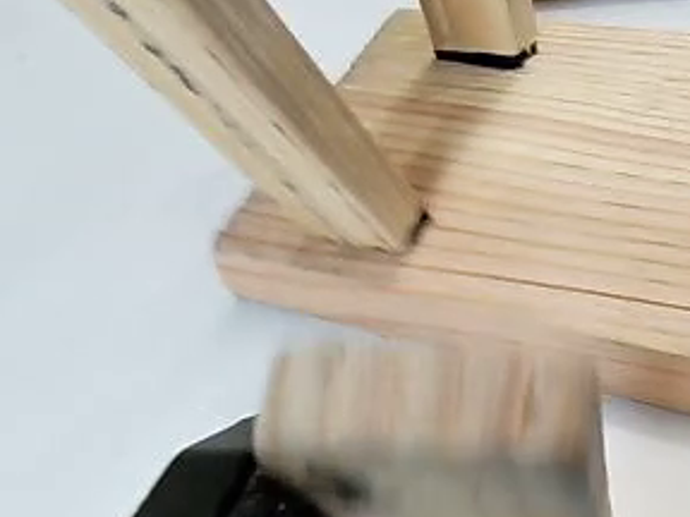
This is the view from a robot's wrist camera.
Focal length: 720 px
[request] Next: depth of the spot at x=501, y=37 minus depth of the spot at x=252, y=144. I need it in m.
[reply] 0.072 m
[request] Of the two, the spot at x=525, y=434 and the spot at x=511, y=266, which one is farther back?
[reply] The spot at x=511, y=266
[request] Judging from the image, how far is the spot at x=511, y=20 from the spot at x=669, y=369? I need it in m.
[reply] 0.139 m
[request] Check whether the spot at x=669, y=369 lies at a greater depth than the spot at x=511, y=20. True or false?
[reply] False
[request] I'd like the distance from the camera to the spot at x=557, y=34. I need it in m.
[reply] 0.266 m
[request] How much distance lies between the spot at x=501, y=37 and the spot at x=252, y=144, point to point? I need it in m.
[reply] 0.115 m
